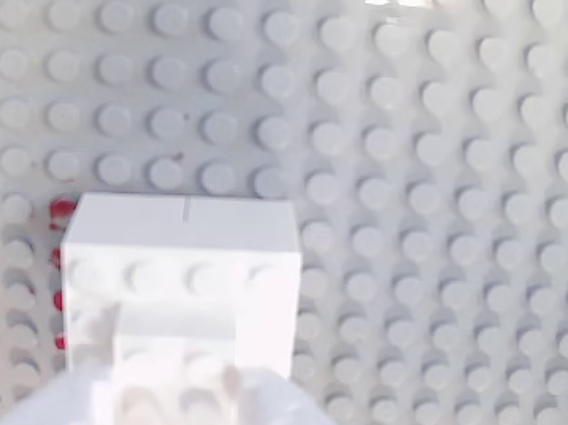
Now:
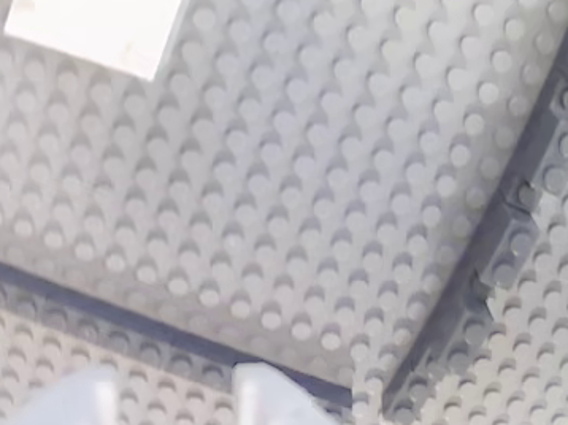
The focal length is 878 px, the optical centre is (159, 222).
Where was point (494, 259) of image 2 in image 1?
out of view
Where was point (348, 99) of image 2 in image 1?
[472, 361]
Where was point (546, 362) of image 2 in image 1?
out of view
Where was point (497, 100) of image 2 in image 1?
out of view
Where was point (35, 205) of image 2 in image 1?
out of view
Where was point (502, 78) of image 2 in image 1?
out of view
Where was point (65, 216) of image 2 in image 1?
out of view
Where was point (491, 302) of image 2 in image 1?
out of view
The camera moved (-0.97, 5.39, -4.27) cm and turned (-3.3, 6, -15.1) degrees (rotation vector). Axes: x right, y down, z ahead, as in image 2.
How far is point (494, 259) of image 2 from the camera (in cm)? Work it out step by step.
In image 1: out of view, so can't triangulate
Depth by eye ≈ 17.5 cm
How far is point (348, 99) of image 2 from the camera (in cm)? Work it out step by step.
In image 1: (472, 361)
Lens distortion: too large to triangulate
Depth by eye ≈ 18.7 cm
